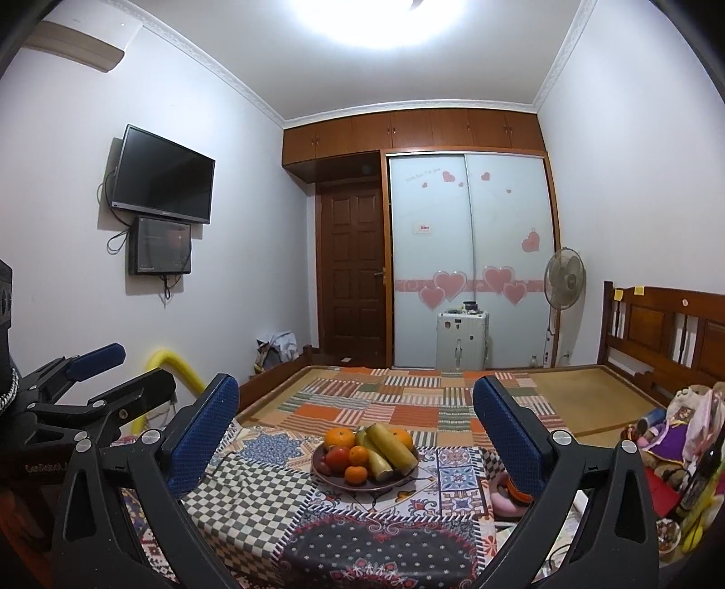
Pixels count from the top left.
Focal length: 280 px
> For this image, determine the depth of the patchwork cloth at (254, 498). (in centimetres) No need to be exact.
About 35 cm.
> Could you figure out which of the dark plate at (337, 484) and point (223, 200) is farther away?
Point (223, 200).
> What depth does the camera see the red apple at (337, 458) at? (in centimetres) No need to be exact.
About 42 cm.
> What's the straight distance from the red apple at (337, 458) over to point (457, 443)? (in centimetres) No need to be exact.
About 55 cm.
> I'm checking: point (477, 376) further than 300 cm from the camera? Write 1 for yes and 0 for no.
0
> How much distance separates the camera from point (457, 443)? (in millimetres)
About 788 mm.
